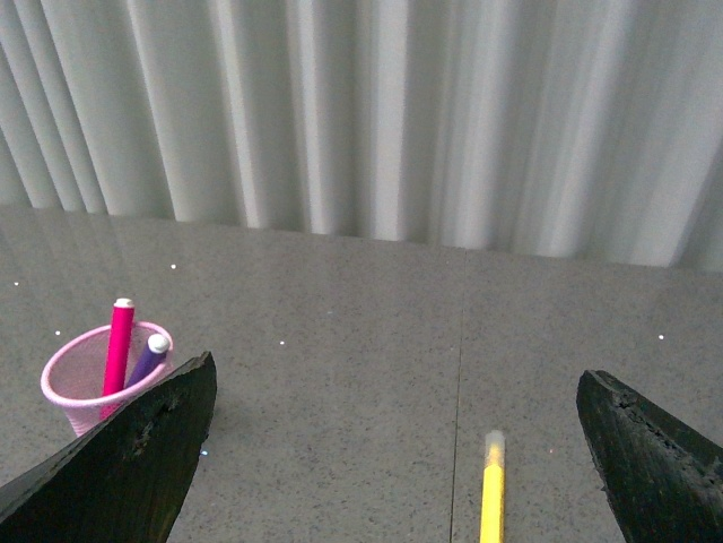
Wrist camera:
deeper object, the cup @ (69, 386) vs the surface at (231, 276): the surface at (231, 276)
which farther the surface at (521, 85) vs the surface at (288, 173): the surface at (288, 173)
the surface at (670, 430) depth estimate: 7.6 centimetres
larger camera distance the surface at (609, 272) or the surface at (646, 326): the surface at (609, 272)
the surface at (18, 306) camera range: 55.6 centimetres
